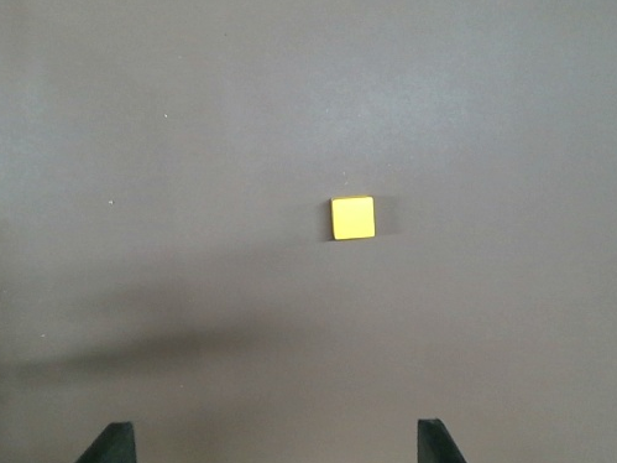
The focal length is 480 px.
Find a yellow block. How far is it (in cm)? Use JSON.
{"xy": [353, 212], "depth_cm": 60.3}
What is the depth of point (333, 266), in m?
0.66
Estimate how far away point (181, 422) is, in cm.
70.2
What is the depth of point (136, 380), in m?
0.69
